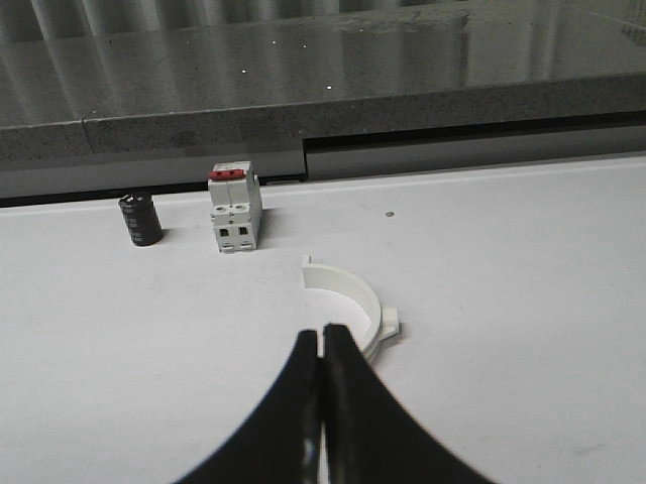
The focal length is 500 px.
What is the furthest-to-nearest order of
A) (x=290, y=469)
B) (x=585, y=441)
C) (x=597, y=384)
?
(x=597, y=384) → (x=585, y=441) → (x=290, y=469)

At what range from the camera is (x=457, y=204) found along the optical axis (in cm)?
50.2

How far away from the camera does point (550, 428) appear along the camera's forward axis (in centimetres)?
27.9

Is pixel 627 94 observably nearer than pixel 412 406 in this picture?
No

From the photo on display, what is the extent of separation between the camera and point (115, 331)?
385 millimetres

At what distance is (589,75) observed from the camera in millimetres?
507

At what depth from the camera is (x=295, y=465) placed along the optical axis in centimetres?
6.4

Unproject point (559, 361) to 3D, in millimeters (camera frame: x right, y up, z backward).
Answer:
(153, -84, -320)

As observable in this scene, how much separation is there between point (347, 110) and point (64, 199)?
360mm

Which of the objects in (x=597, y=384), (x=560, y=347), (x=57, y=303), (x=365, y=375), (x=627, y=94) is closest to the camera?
(x=365, y=375)

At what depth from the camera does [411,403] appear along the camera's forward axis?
0.302 m

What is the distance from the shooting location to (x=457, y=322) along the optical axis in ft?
1.176

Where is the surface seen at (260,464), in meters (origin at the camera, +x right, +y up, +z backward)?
(-0.008, -0.030, -0.064)

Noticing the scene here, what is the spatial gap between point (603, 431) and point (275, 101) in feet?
1.346

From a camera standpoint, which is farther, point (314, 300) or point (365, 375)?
point (314, 300)

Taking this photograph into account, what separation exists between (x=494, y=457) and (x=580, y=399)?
0.069 m

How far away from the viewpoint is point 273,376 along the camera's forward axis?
331mm

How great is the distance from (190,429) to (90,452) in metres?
0.058

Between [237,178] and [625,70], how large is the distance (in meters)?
0.408

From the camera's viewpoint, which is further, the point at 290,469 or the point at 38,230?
the point at 38,230

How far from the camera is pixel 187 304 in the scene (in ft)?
1.331

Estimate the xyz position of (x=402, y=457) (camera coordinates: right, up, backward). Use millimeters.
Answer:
(11, -30, -65)

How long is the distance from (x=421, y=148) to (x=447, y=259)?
181mm
